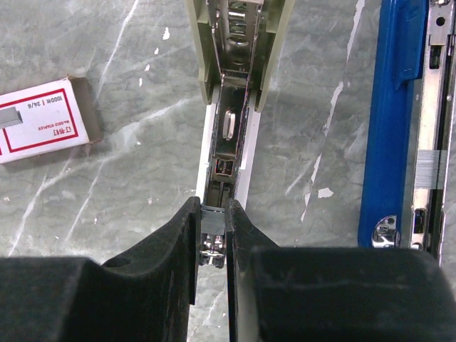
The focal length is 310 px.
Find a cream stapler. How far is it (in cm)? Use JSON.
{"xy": [230, 107], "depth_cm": 13.6}
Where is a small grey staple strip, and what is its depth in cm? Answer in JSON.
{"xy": [212, 217], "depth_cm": 15.8}
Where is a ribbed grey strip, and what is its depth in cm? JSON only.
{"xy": [431, 172], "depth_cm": 14.8}
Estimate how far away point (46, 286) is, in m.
0.032
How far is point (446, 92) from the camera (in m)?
0.143
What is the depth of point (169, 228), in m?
0.107
